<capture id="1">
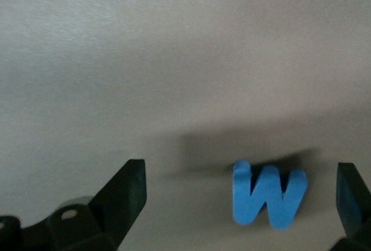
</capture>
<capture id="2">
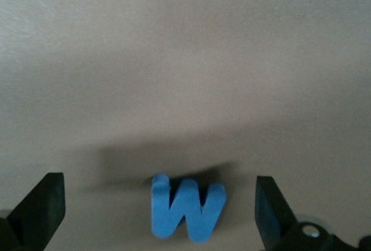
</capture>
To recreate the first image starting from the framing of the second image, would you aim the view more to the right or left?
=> left
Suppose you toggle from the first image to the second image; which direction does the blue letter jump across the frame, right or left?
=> left
